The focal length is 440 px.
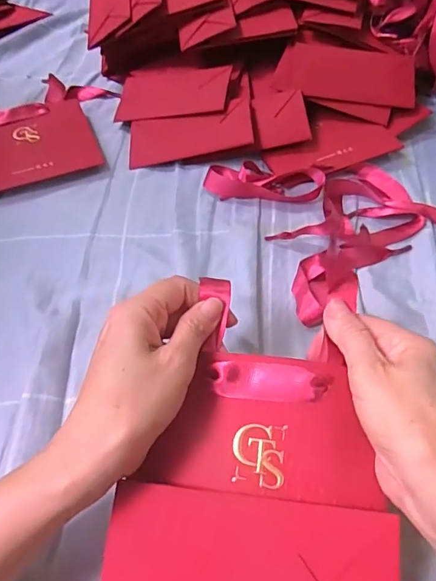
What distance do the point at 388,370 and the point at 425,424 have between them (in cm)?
3.1

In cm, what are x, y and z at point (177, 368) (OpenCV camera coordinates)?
(-2.0, 3.9, 22.2)

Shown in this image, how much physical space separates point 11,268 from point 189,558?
28.5 cm

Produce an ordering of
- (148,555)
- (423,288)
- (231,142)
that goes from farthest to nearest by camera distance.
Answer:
(231,142) > (423,288) > (148,555)

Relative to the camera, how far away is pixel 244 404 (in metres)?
0.240

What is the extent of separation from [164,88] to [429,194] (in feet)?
1.056

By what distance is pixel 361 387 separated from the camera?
22.5 centimetres

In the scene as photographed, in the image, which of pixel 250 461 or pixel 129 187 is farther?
pixel 129 187

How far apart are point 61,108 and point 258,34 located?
25.1 centimetres

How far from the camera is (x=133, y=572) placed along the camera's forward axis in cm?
21.8

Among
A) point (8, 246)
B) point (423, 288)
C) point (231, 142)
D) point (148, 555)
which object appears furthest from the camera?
point (231, 142)

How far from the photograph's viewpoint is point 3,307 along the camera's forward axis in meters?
0.364

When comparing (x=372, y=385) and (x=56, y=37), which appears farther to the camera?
(x=56, y=37)

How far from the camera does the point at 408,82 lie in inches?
19.03

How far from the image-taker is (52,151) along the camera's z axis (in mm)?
489

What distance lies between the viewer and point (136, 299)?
9.56 inches

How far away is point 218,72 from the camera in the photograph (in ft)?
1.624

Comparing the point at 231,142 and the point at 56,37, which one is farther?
the point at 56,37

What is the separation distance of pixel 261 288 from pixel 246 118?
20.5 centimetres

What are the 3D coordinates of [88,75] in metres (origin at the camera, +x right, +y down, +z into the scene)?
(-0.186, -0.310, 0.627)

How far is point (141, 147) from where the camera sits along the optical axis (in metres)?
0.488

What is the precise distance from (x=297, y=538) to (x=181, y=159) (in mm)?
381

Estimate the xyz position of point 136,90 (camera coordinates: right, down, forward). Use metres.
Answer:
(-0.099, -0.243, 0.526)
